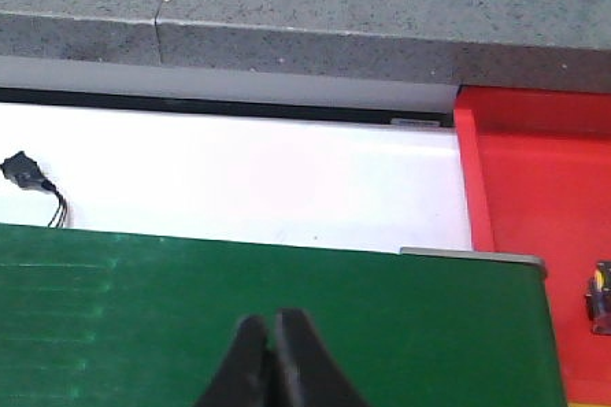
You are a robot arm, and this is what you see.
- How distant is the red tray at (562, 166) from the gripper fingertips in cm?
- 43.5 cm, roughly.
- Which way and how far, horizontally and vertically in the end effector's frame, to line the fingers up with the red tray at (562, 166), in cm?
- It's 21.5 cm to the right and 9.2 cm down.
